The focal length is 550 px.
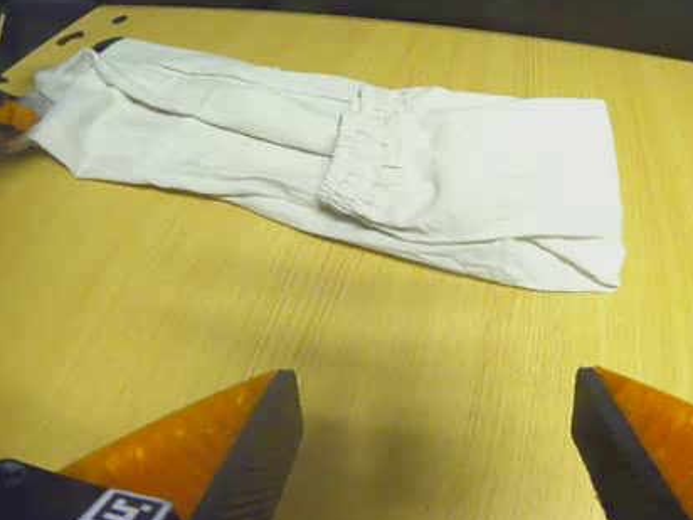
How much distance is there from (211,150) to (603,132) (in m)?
0.36

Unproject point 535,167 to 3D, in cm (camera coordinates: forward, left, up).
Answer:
(39.2, -14.6, 7.9)

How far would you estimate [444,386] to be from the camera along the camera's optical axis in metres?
0.33

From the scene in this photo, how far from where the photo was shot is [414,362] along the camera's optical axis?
0.35 meters

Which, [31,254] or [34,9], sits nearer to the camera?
[31,254]

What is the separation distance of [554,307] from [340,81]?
0.34 m

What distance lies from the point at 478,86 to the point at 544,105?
0.410 ft

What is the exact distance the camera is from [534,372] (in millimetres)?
332

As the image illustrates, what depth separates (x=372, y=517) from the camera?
0.28 meters

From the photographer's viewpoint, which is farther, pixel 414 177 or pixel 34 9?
pixel 34 9

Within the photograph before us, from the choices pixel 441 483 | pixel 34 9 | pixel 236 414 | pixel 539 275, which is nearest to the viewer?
pixel 236 414

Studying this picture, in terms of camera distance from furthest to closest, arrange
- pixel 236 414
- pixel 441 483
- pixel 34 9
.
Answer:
pixel 34 9 > pixel 441 483 > pixel 236 414

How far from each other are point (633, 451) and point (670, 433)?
13 mm

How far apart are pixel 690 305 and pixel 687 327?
0.074 feet

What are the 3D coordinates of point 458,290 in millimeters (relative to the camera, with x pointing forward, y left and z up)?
(381, -79, -26)

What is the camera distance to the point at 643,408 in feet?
0.40

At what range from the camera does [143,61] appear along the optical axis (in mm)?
596

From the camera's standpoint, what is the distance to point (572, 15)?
542 mm

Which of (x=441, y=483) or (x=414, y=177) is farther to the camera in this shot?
(x=414, y=177)

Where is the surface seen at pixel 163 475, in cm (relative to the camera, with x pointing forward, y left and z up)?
(10.7, 4.1, -5.6)

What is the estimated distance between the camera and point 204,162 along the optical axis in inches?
18.66

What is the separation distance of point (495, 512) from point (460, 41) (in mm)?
587

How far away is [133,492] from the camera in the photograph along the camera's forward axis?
0.325 ft
